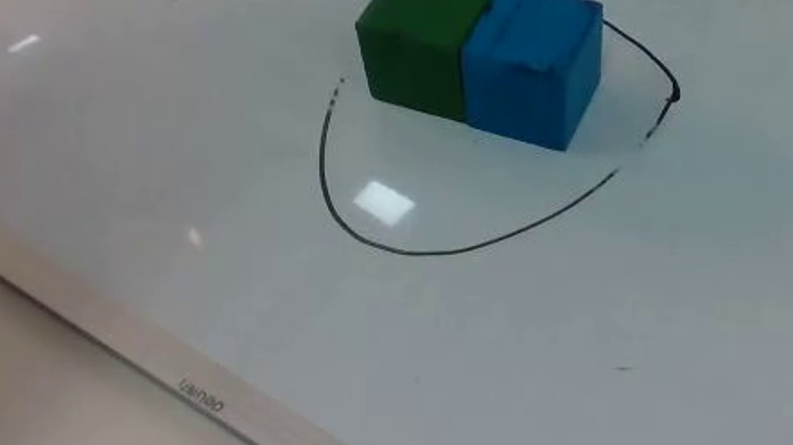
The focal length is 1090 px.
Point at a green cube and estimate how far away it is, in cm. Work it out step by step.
Position in the image: (413, 29)
Endpoints: (358, 21), (462, 47)
Span in the image = √((462 - 358)² + (47 - 21)²) = 107 px
Real span ≈ 4.9 cm
Depth = focal length × real span / span in the image = 1090 × 4.9 / 107 = 49.9 cm
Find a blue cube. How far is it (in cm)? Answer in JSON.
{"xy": [531, 52], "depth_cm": 46.7}
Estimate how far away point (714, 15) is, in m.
0.563
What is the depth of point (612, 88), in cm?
52.9
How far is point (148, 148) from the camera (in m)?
0.509
